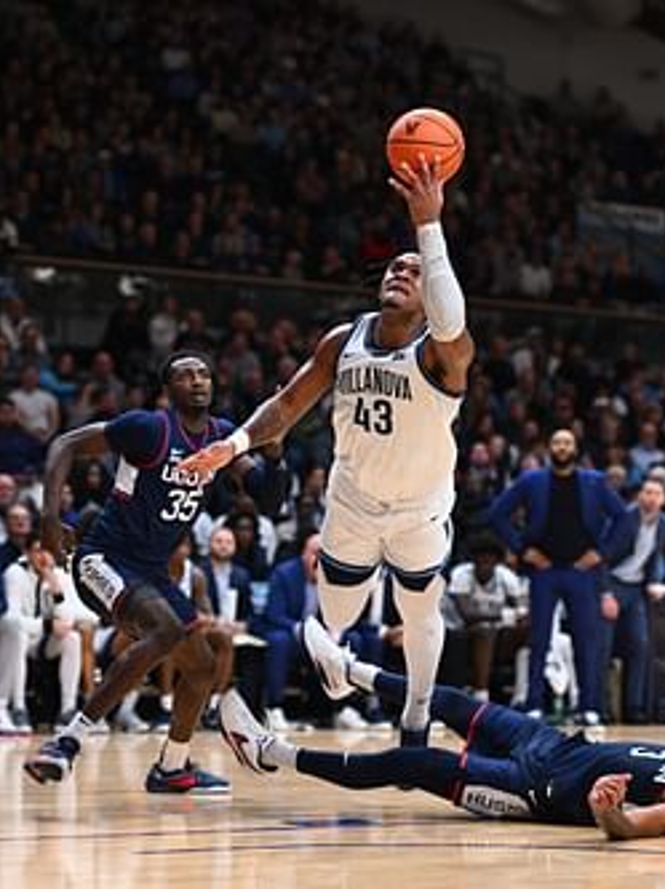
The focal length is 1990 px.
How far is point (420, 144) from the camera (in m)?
7.547
